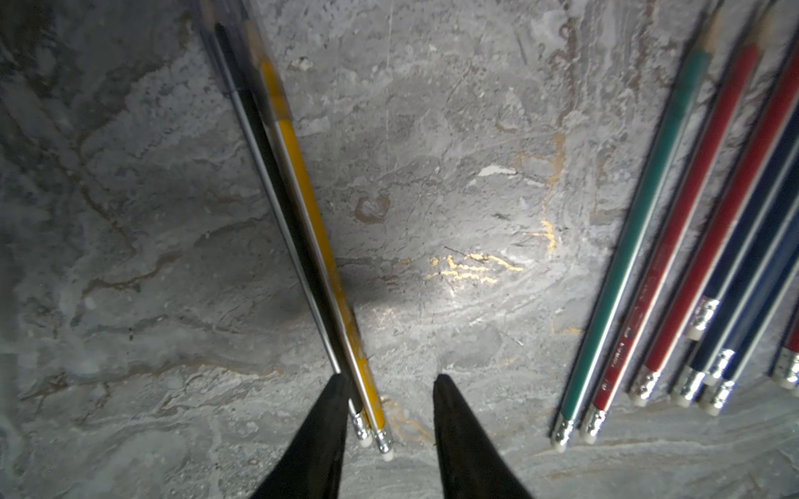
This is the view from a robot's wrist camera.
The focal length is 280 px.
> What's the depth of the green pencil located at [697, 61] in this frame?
10.1 cm.
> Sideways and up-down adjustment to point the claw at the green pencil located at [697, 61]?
Right by 11.0 cm, up by 9.5 cm.
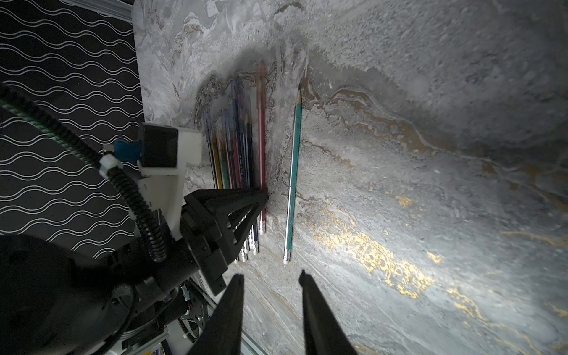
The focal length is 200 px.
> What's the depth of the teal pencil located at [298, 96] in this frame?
20.2 cm.
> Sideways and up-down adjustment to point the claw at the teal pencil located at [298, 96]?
Right by 2.2 cm, up by 6.3 cm.
